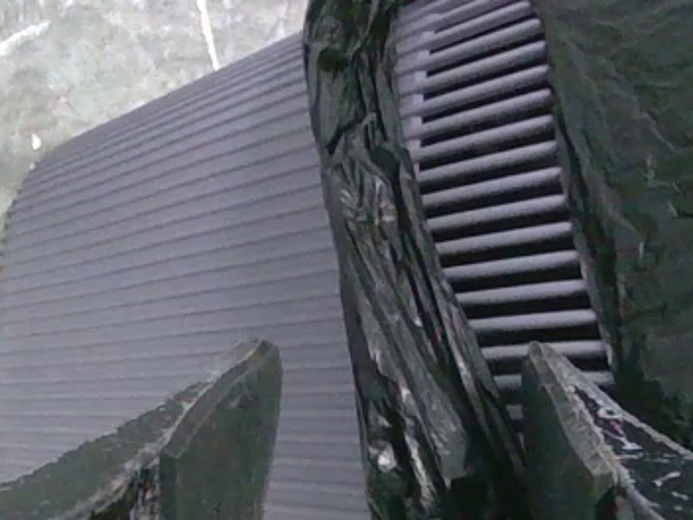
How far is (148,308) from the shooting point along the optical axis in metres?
0.24

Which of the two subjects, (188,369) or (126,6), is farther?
(126,6)

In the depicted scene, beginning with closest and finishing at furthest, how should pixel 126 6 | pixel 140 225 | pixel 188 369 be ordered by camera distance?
pixel 188 369, pixel 140 225, pixel 126 6

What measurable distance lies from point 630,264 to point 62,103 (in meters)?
0.27

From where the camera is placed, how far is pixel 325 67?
0.589 feet

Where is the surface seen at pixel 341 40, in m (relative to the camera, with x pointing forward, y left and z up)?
(0.182, 0.001, 0.047)

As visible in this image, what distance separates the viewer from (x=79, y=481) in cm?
8.7

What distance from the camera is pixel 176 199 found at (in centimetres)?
23.9

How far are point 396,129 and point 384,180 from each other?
0.01 meters

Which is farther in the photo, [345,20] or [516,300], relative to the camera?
[345,20]

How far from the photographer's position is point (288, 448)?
0.609ft

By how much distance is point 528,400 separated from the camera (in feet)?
0.43

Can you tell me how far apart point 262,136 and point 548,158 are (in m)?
0.08

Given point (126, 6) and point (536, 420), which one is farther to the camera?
point (126, 6)

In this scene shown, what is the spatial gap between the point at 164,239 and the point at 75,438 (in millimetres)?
70

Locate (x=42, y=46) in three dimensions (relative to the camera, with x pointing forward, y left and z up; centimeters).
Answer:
(34.3, 11.7, 8.3)

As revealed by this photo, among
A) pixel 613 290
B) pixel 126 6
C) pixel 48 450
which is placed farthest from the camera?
pixel 126 6

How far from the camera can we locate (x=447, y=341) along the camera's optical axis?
0.15m

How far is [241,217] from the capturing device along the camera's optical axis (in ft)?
0.70

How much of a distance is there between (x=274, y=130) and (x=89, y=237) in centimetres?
8.7

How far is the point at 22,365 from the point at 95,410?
0.05m

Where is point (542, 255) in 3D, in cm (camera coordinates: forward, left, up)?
(15.6, -3.7, 0.1)

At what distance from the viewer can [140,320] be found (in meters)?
0.24
